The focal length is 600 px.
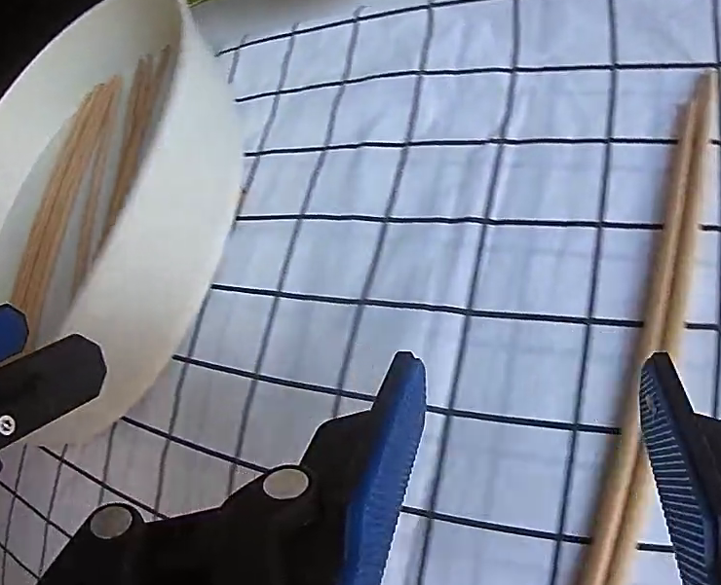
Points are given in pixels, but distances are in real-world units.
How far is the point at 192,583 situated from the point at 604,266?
0.595ft

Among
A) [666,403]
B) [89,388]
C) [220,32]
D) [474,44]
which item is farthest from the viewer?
[220,32]

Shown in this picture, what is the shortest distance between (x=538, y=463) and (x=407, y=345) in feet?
0.227

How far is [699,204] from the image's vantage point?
0.191m

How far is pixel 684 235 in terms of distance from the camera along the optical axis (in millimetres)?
190

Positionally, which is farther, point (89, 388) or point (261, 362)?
point (261, 362)

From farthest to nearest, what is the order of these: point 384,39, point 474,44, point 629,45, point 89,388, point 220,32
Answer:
point 220,32 → point 384,39 → point 474,44 → point 629,45 → point 89,388

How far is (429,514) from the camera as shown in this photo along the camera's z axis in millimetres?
206

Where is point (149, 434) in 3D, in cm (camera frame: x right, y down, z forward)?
(-11.1, 7.2, 28.8)

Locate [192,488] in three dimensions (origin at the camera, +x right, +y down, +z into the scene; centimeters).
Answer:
(-8.2, 9.0, 26.3)

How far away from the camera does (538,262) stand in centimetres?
22.1

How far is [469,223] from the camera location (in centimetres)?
24.2

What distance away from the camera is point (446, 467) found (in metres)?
0.210

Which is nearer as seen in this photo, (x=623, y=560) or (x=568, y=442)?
(x=623, y=560)

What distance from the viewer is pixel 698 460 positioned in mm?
76

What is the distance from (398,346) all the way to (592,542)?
0.343 feet

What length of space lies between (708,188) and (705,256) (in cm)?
2.9

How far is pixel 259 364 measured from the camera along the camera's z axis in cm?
26.8

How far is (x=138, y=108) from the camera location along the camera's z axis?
0.363m

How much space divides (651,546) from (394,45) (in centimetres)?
25.8

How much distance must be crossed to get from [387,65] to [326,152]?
0.177ft

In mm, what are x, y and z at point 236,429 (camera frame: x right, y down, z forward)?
(-58, 61, 261)

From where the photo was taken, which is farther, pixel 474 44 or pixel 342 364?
pixel 474 44
